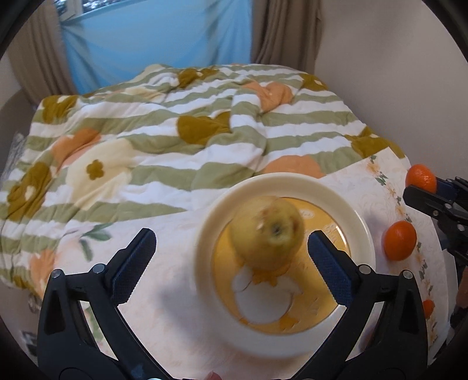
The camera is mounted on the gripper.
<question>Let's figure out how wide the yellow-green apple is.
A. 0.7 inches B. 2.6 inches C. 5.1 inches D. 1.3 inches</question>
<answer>B. 2.6 inches</answer>
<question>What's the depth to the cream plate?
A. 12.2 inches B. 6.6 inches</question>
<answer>B. 6.6 inches</answer>
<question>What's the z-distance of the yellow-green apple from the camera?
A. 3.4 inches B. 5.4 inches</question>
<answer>B. 5.4 inches</answer>
